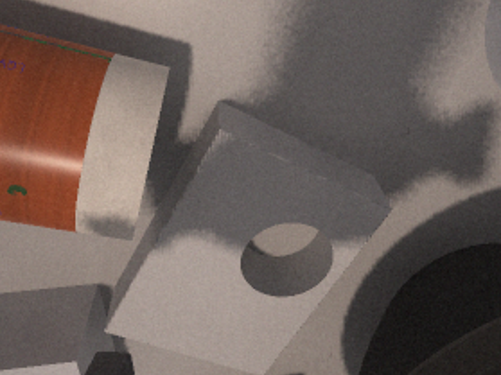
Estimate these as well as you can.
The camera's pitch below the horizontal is 58 deg.
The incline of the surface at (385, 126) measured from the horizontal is 0 deg.
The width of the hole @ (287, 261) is 3.3 cm.
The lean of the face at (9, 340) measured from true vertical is 0 deg.
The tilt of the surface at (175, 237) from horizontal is 0 deg.
